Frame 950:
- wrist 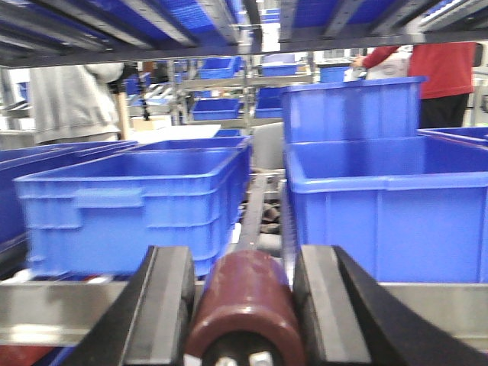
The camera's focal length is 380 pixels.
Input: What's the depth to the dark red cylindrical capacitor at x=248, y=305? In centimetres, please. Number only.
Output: 9.6
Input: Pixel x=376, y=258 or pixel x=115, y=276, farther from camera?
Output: pixel x=115, y=276
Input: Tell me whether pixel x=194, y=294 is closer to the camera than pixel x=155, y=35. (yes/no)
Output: yes
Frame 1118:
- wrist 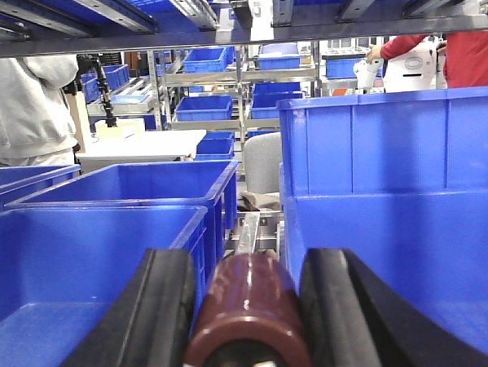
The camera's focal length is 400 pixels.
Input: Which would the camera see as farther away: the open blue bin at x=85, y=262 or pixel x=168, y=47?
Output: pixel x=168, y=47
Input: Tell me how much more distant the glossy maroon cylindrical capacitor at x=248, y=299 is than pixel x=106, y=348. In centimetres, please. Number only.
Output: 2.5
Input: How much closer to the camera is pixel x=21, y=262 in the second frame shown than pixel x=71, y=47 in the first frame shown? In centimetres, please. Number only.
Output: 46.2
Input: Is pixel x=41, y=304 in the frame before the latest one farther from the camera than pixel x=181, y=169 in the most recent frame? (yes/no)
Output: no
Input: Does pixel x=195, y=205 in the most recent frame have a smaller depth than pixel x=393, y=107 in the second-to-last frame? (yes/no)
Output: yes
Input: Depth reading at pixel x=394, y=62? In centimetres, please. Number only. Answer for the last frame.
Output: 211.7
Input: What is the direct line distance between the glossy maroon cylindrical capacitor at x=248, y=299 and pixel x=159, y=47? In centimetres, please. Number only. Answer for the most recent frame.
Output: 83.6
